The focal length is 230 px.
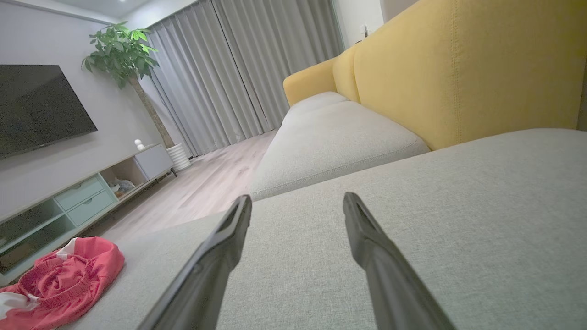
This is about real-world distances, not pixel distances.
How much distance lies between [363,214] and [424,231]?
7.94 inches

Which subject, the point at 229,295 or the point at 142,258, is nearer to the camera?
the point at 229,295

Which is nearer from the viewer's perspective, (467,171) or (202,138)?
(467,171)

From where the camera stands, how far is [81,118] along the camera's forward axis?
7.443ft

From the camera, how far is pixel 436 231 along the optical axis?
9.84 inches

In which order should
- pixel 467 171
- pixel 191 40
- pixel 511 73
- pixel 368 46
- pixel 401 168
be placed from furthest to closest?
1. pixel 191 40
2. pixel 368 46
3. pixel 511 73
4. pixel 401 168
5. pixel 467 171

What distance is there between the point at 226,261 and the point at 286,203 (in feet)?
1.182

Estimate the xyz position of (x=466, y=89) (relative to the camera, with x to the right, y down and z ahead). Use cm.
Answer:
(38.1, -20.8, 49.0)

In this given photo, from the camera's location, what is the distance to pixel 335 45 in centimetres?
330.0

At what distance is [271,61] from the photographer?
342.5 cm

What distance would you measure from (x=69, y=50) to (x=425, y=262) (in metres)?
3.791

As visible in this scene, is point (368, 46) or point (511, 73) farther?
point (368, 46)

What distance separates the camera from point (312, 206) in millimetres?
388

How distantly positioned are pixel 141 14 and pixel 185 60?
831 millimetres

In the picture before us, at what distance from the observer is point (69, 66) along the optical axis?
236.3cm

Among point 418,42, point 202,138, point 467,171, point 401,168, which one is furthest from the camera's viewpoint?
point 202,138

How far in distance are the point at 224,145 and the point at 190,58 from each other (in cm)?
141.8

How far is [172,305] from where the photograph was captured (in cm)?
6.0

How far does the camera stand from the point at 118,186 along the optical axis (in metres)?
2.386

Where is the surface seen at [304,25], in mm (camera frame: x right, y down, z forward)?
(148, -2269, 3211)

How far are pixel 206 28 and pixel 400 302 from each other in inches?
164.53

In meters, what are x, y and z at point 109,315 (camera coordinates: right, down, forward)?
(-0.269, 0.194, 0.320)

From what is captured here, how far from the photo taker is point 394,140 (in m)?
0.642
